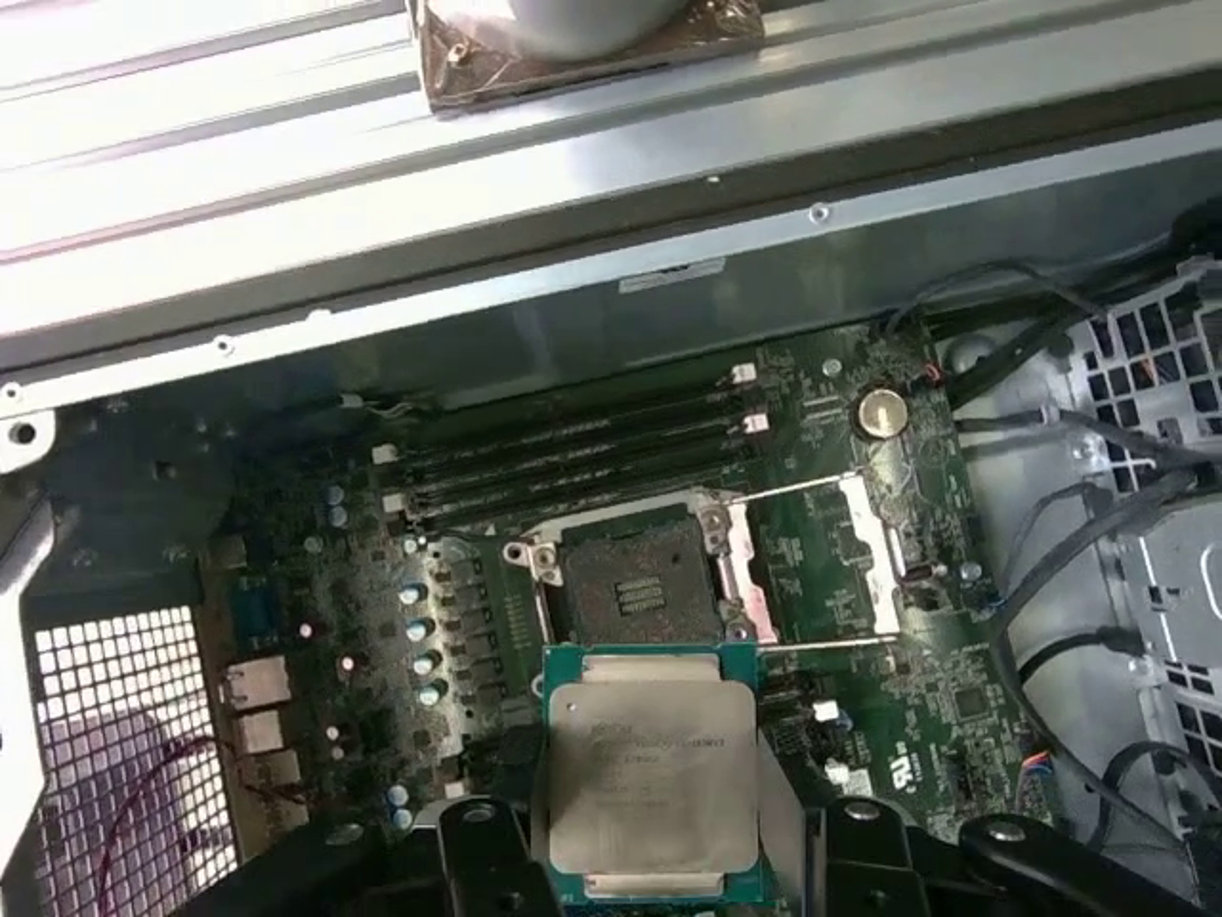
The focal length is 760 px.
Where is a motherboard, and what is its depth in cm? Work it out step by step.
Location: (766, 497)
Endpoints: (227, 675), (986, 570)
Apparent size = √((986 − 227)² + (675 − 570)²) = 766 px
Physical size ≈ 30.0 cm
Distance = focal length × physical size ÷ apparent size = 760 × 30.0 ÷ 766 = 29.8 cm
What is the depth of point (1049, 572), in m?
0.26
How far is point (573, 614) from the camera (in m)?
0.31
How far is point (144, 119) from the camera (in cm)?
35.6
